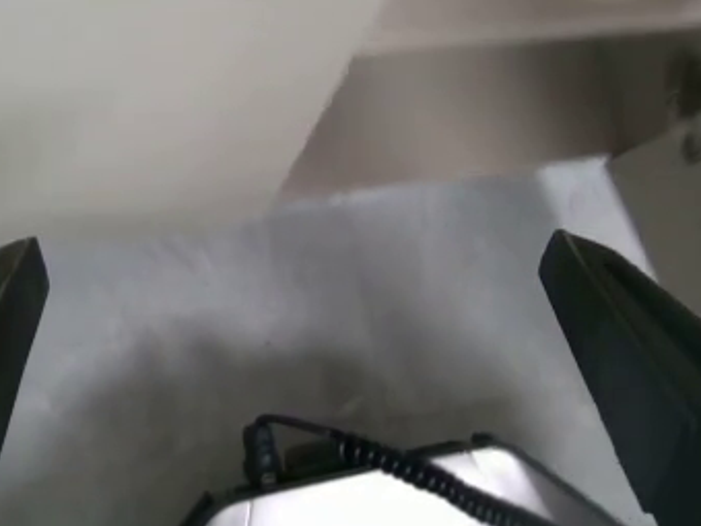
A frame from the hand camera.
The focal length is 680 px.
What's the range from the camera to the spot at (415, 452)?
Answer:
approximately 0.521 m
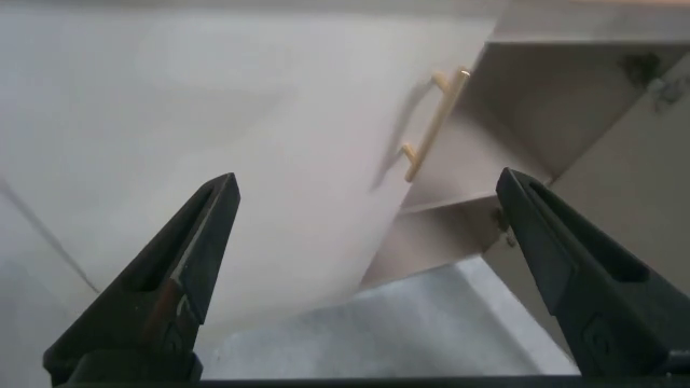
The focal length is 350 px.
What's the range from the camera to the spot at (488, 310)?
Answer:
approximately 0.947 m
